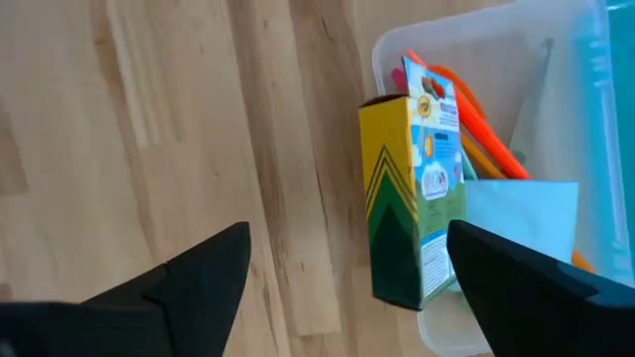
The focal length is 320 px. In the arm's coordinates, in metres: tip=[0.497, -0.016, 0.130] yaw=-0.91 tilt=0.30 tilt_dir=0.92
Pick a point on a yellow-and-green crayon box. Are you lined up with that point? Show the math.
Yellow-and-green crayon box: pixel (407, 198)
Spot straight below the gripper: (350, 192)
Gap right in the image ≈ 0.026 m
Gap up in the image ≈ 0.006 m
Image right, in the arm's axes = (cos(yaw), sin(yaw)) = (cos(-0.91), sin(-0.91)) = (0.614, -0.790)
Image up, in the arm's axes = (-sin(yaw), cos(yaw)) = (0.790, 0.614)
Move = gap right × image right + gap up × image up = 0.026 × (0.614, -0.790) + 0.006 × (0.790, 0.614) = (0.021, -0.017) m
Target = tip + move = (0.497, -0.016) + (0.021, -0.017) = (0.518, -0.033) m
Distance to move = √(0.021² + (-0.017)²) = 0.027 m
Lined up (within 0.02 m)? 0.027 ≥ 0.02, so no
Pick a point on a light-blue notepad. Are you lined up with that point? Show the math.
Light-blue notepad: pixel (521, 214)
Spot straight below the gripper: (350, 192)
Gap right in the image ≈ 0.107 m
Gap up in the image ≈ -0.010 m
Image right, in the arm's axes = (cos(yaw), sin(yaw)) = (cos(-0.91), sin(-0.91)) = (0.614, -0.790)
Image up, in the arm's axes = (-sin(yaw), cos(yaw)) = (0.790, 0.614)
Move = gap right × image right + gap up × image up = 0.107 × (0.614, -0.790) + (-0.010) × (0.790, 0.614) = (0.058, -0.091) m
Target = tip + move = (0.497, -0.016) + (0.058, -0.091) = (0.555, -0.107) m
Distance to move = √(0.058² + (-0.091)²) = 0.108 m
Lined up (within 0.02 m)? 0.108 ≥ 0.02, so no
